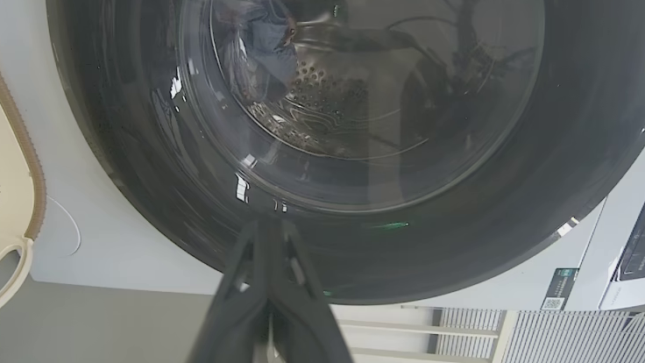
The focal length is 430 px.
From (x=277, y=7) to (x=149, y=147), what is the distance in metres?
0.163

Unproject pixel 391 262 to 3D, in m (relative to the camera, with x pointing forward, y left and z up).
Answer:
(0.419, -0.064, -0.076)

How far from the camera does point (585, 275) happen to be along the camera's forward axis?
46.2cm

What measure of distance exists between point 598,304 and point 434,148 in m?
0.272

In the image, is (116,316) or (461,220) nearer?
(461,220)

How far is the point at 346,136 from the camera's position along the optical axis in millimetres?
414

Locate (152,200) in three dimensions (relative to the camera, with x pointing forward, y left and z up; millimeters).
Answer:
(375, 152, -17)

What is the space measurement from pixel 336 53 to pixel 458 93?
107mm

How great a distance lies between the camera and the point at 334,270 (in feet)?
1.385

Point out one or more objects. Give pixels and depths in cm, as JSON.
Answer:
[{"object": "door", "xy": [597, 113], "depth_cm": 32.6}]

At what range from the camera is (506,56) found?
13.09 inches

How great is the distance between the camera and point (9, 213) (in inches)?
16.03

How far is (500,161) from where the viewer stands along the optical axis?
372mm

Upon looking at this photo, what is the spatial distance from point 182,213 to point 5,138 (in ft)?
0.637

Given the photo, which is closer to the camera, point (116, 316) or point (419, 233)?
point (419, 233)

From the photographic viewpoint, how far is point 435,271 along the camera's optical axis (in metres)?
0.416

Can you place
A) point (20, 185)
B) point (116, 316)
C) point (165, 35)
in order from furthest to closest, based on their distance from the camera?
point (116, 316), point (20, 185), point (165, 35)

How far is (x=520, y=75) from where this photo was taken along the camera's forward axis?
1.100 feet
